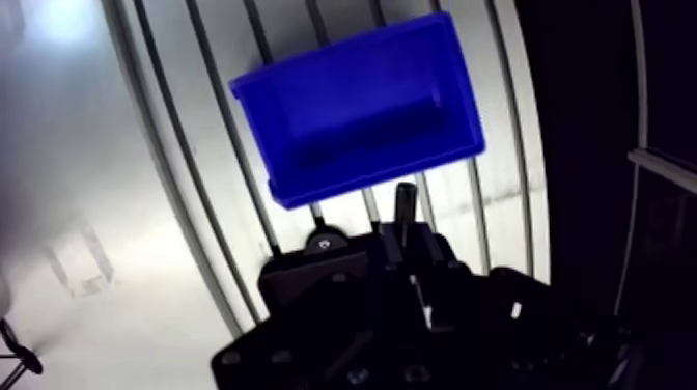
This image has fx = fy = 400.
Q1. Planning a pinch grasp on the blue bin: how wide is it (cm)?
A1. 10 cm

